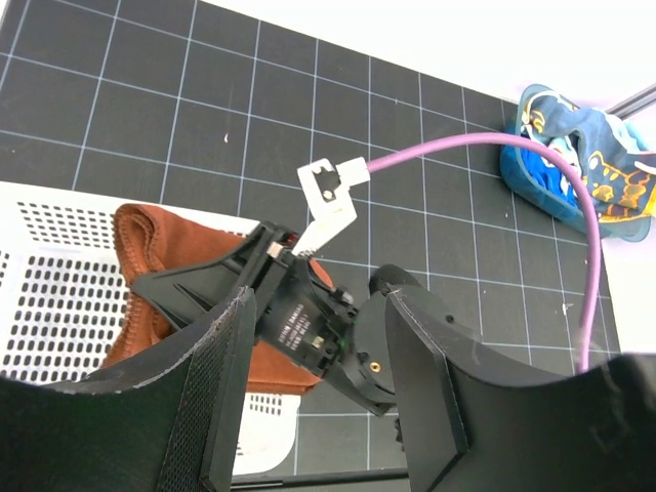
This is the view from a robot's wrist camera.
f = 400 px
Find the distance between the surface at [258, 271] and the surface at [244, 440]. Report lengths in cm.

Around 23 cm, point to point.

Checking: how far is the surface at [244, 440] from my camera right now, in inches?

16 in from the camera.

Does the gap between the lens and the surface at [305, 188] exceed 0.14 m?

yes

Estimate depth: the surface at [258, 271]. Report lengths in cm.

About 27 cm from the camera.

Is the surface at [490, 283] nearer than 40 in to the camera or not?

yes

